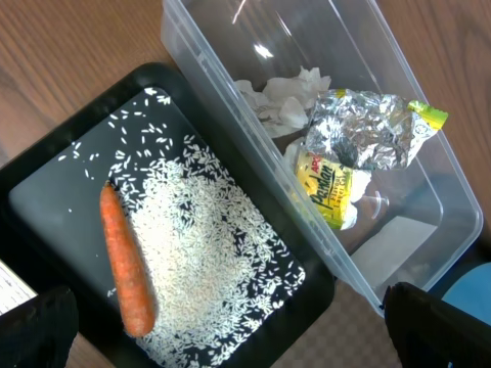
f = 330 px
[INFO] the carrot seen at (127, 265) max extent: 0.131m
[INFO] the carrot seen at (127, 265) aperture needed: 0.024m
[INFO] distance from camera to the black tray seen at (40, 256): 0.274m
